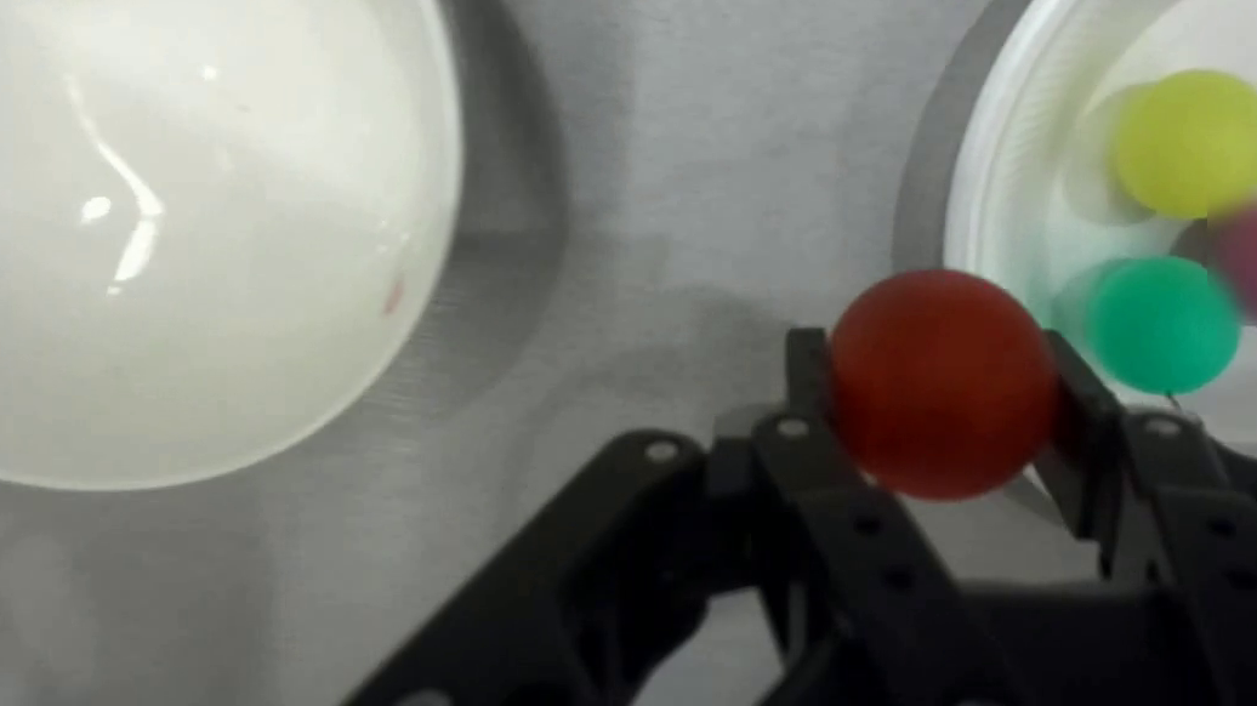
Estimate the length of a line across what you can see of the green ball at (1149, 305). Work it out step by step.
Actual size ~ 4.1 cm
Opposite edges: (1123, 260), (1198, 388)
Apparent size = sqrt((1198 - 1123)**2 + (388 - 260)**2) = 148 px
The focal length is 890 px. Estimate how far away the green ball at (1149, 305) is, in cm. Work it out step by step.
Depth = focal length * actual size / apparent size = 890 * 4.1 / 148 = 24.7 cm
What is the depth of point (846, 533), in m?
0.096
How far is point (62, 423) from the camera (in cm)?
21.7
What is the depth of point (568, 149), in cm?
26.2
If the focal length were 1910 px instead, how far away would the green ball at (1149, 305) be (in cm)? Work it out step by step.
Depth = focal length * actual size / apparent size = 1910 * 4.1 / 148 = 52.9 cm
